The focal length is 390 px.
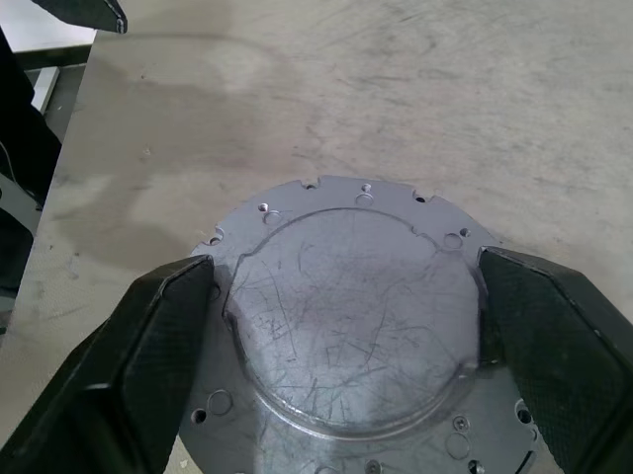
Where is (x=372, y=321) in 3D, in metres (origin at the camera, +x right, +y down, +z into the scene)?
(0.013, 0.020, 0.087)

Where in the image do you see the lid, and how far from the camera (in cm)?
[361, 306], 8.9 cm

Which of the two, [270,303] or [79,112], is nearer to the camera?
[270,303]

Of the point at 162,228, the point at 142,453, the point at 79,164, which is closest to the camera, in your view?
the point at 142,453

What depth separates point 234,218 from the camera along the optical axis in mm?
110

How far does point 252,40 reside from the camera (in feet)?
0.75

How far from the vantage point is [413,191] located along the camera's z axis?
11.1cm

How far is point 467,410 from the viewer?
0.260 feet

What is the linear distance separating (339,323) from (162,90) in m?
0.18

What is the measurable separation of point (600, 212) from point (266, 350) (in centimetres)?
13.4

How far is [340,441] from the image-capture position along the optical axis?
7.5 centimetres

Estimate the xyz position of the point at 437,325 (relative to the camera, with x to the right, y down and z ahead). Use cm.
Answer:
(2.8, 2.0, 8.7)

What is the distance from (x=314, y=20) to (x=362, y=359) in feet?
0.72

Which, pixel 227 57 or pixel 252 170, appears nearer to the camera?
pixel 252 170

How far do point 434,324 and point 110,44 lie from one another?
0.829 feet

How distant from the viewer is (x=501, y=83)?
0.619 feet

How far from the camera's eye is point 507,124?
17.3cm

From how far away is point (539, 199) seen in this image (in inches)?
5.85
